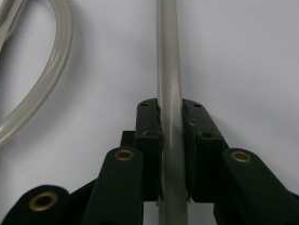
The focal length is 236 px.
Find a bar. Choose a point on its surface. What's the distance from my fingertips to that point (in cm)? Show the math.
Where the fingertips would meet: pixel (163, 114), depth ≈ 11.2 cm
Bar: pixel (167, 36), depth ≈ 13.2 cm
Ahead = object depth − fingertip depth = 13.2 − 11.2 = 2.0 cm
Right of the fingertips ≈ 0.4 cm
Down from the fingertips ≈ -4.3 cm
Distance = √(ahead² + right² + down²) = √(2.0² + 0.4² + (-4.3)²) = 4.8 cm
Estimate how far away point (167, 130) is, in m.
0.097
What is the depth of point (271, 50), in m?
0.151
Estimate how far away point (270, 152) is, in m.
0.126
